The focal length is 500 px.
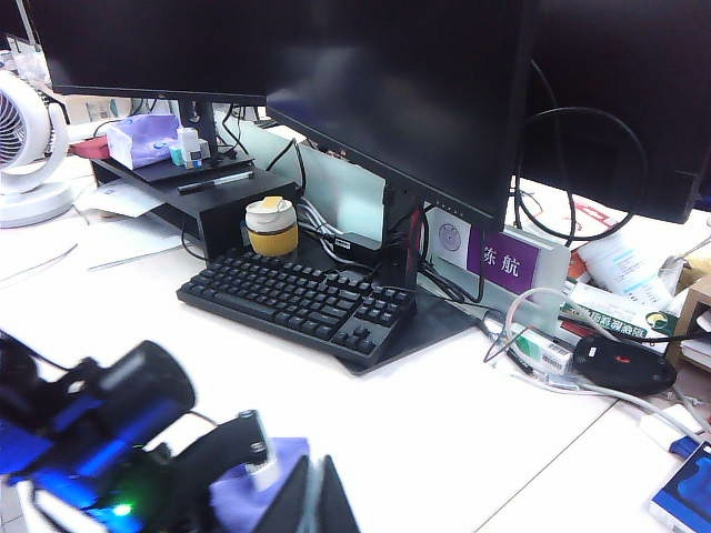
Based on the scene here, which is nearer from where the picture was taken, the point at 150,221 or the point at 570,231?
the point at 570,231

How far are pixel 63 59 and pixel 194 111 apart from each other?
0.242 m

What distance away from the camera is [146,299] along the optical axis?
0.831 m

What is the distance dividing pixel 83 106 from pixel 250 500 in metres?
1.769

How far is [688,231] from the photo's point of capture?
0.810 metres

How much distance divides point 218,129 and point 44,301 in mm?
514

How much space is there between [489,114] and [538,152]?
0.332 m

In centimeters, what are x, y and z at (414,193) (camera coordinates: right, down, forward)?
(5.5, -7.4, 52.1)

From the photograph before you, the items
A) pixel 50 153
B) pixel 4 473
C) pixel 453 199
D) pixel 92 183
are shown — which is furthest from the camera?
pixel 92 183

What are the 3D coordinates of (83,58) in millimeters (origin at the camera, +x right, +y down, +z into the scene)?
(-511, -380, 931)

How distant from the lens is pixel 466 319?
2.458 ft

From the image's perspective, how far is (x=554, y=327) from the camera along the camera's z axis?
2.194ft

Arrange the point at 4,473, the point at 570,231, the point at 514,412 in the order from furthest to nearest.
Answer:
the point at 570,231, the point at 514,412, the point at 4,473

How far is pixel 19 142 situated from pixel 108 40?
0.295m

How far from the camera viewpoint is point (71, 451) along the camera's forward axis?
1.077 ft

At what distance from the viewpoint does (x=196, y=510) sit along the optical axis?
0.379 meters

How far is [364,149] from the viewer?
60.0cm

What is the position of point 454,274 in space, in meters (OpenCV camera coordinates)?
(0.141, 0.015, 0.765)

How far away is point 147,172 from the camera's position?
3.173 ft

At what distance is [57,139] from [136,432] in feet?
3.188

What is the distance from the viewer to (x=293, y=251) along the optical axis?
0.888m

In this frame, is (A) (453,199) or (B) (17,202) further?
(B) (17,202)

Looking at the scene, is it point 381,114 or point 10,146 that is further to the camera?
point 10,146
